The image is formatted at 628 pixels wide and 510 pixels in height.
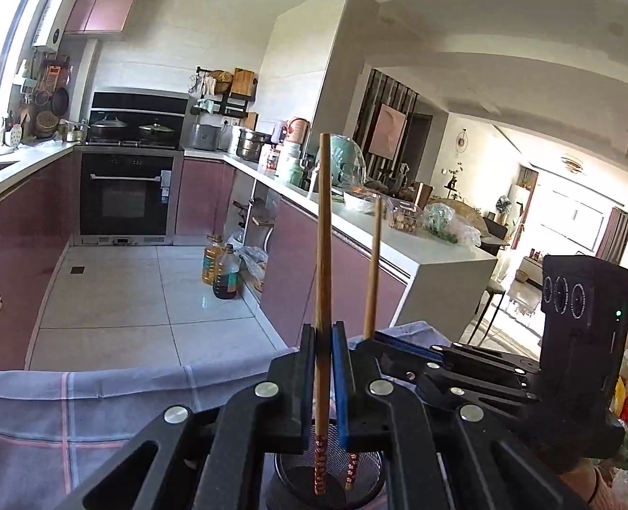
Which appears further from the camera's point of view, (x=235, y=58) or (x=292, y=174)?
(x=235, y=58)

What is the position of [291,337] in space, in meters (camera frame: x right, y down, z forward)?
(-0.110, 0.404, 1.401)

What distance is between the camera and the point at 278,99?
214.3 centimetres

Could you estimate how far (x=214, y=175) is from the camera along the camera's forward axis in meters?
2.244

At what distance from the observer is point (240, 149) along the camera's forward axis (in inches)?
81.03

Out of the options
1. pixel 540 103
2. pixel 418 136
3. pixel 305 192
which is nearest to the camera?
pixel 305 192

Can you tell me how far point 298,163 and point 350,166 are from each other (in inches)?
12.55

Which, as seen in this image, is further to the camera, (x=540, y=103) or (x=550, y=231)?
(x=550, y=231)

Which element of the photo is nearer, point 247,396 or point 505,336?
point 247,396

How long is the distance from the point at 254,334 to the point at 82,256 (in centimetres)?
148.7

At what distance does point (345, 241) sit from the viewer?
0.998 metres

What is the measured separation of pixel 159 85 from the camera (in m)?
2.062

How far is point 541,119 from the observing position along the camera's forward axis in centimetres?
282.4

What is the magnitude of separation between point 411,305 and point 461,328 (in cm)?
52.0

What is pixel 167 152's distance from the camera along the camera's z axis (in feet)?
6.391

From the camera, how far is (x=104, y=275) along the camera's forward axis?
1.643 meters

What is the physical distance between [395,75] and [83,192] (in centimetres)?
378.0

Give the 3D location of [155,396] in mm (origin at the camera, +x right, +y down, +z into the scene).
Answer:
(-202, 178, 302)

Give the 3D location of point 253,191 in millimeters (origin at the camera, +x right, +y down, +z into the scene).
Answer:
(-380, -399, 1779)

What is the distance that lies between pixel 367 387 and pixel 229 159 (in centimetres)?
223.9

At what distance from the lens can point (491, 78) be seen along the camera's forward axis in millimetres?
2343

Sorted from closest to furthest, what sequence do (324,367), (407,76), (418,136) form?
(324,367)
(407,76)
(418,136)

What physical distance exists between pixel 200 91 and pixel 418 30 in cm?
212.8
